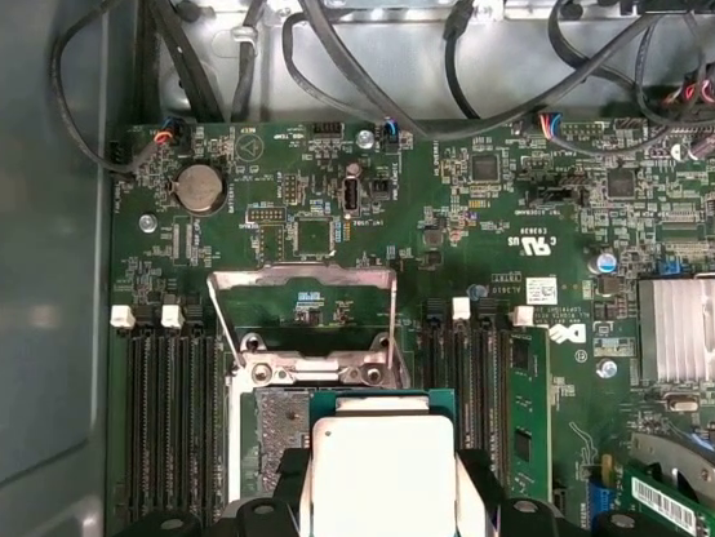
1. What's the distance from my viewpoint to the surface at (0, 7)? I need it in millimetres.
158 mm.
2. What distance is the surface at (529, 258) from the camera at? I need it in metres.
0.218 m.
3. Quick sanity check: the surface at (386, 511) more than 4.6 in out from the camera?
Yes.
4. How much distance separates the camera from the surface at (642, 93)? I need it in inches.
8.5 in.
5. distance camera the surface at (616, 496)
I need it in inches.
7.6 in.
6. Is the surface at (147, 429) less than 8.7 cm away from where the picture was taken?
No.
